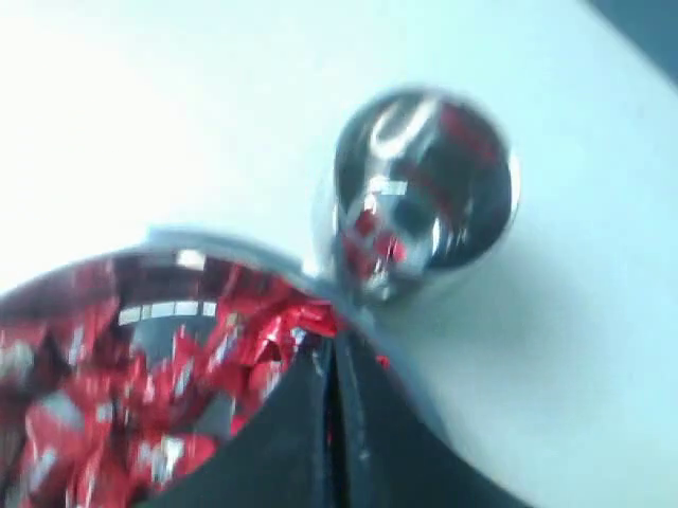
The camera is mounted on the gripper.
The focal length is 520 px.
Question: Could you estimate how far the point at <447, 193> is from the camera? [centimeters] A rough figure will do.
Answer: approx. 22 cm

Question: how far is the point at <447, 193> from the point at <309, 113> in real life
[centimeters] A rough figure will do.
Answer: approx. 9 cm

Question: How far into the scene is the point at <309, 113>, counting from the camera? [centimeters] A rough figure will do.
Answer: approx. 27 cm

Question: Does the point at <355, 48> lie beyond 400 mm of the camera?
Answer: no

